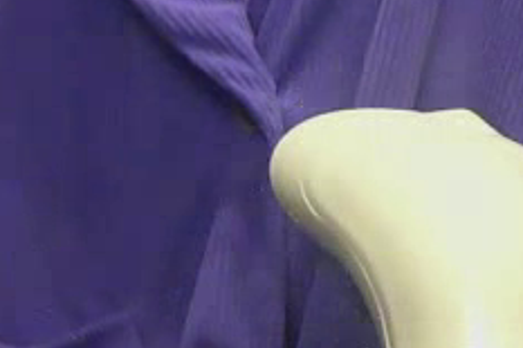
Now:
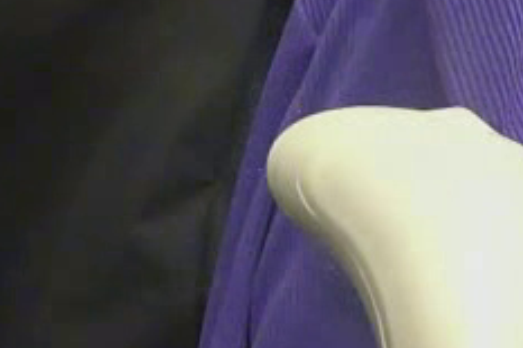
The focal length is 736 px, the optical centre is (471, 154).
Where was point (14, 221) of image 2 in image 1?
out of view
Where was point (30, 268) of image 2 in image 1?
out of view
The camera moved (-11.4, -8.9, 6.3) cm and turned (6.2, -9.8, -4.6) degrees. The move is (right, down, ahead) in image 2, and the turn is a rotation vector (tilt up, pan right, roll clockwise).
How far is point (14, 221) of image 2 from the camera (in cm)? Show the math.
Same point in image 1: out of view, so can't triangulate
Estimated depth ≈ 64.6 cm
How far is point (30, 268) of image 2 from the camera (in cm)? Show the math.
Same point in image 1: out of view, so can't triangulate
Estimated depth ≈ 65.6 cm
